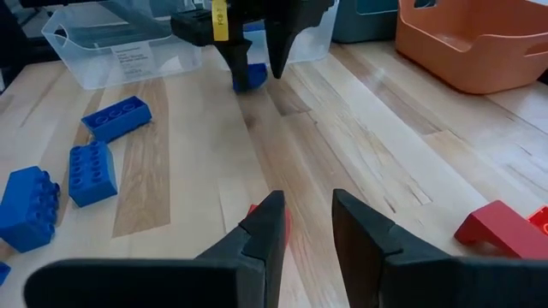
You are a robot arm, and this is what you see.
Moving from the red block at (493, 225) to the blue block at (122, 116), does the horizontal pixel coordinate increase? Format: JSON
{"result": "no"}

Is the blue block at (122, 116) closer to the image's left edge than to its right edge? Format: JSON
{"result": "yes"}

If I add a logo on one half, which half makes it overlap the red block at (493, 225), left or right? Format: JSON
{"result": "right"}

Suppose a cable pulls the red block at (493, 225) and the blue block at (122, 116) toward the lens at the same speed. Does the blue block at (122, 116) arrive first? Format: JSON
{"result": "no"}

